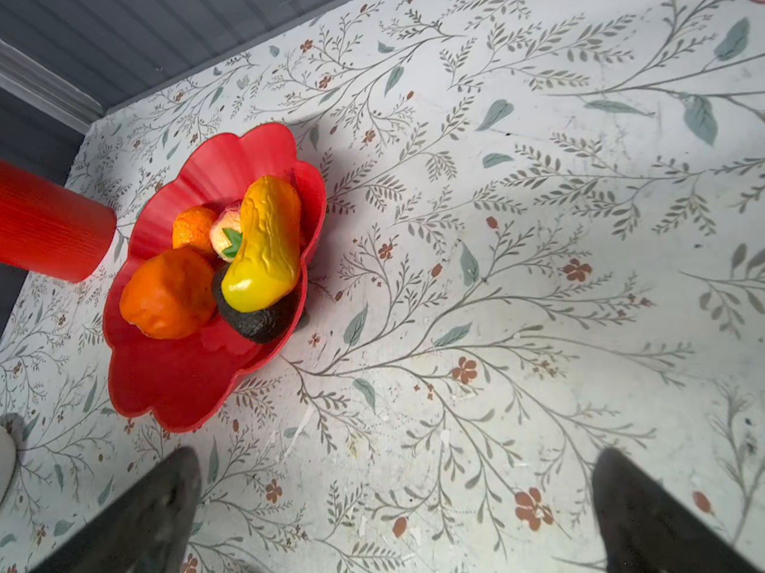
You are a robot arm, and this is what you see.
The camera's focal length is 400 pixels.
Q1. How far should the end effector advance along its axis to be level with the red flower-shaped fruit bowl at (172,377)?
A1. 7.9 inches

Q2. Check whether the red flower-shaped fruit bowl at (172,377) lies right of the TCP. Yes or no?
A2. no

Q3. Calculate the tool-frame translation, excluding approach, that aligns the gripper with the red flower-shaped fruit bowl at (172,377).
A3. left 7.5 inches, then down 6.5 inches

